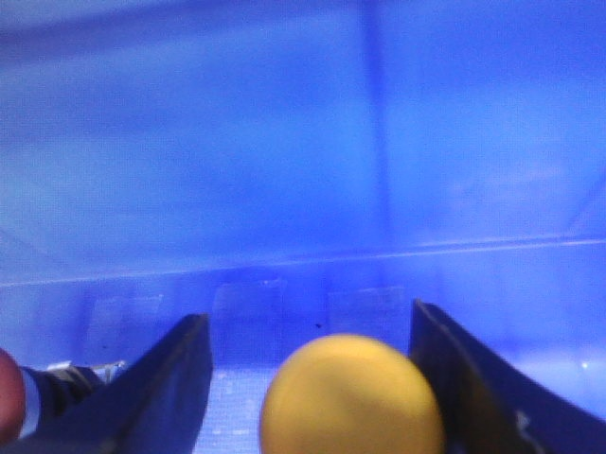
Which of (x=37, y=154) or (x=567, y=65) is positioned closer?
(x=567, y=65)

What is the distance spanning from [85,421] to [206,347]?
4.2cm

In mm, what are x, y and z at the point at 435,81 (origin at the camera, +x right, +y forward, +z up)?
(31, 108, 31)

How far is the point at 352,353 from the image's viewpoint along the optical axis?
4.03 inches

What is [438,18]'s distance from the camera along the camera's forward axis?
0.093 meters

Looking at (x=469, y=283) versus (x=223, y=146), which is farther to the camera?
(x=469, y=283)

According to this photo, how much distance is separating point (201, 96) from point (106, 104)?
0.076 feet

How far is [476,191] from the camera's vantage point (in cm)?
15.1

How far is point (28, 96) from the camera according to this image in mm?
110

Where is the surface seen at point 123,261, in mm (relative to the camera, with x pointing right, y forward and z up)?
(-76, 201, -19)

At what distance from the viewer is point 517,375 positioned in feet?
0.264

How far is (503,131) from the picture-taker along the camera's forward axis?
0.124 metres

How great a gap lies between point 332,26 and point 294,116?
0.028 metres

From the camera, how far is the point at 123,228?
0.565 feet

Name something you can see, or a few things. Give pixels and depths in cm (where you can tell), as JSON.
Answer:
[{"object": "red button", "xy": [8, 395]}, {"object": "yellow button", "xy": [350, 397], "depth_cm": 9.8}]

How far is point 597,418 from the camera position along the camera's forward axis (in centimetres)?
6.8

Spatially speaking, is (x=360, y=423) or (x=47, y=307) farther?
(x=47, y=307)
